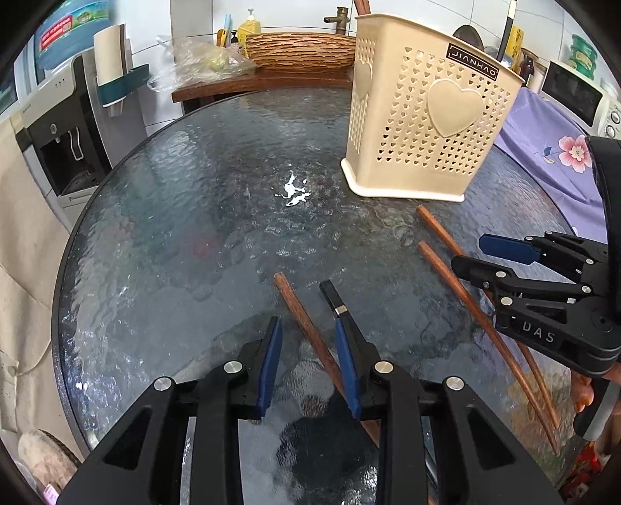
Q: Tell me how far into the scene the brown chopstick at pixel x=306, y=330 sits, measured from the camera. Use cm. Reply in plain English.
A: It's about 13.1 centimetres away.
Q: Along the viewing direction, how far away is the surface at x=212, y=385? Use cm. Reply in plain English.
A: Close to 6.5 centimetres.
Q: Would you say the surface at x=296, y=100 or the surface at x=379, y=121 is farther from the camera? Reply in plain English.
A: It would be the surface at x=296, y=100.
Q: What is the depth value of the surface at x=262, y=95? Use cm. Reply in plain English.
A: Depth: 39.6 centimetres.
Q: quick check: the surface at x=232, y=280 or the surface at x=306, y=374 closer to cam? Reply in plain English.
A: The surface at x=306, y=374 is closer.
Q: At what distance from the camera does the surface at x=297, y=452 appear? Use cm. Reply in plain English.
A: The depth is 9.2 centimetres.
